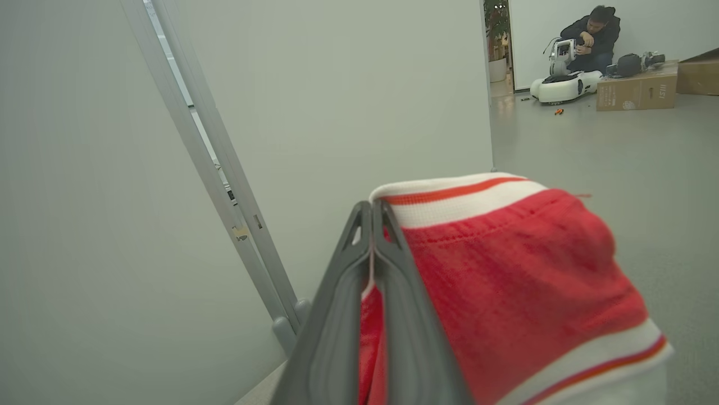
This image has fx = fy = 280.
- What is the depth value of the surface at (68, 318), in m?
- roughly 0.418 metres
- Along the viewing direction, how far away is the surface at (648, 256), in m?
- roughly 0.425 metres
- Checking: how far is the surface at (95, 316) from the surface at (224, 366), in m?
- roughly 0.279 metres
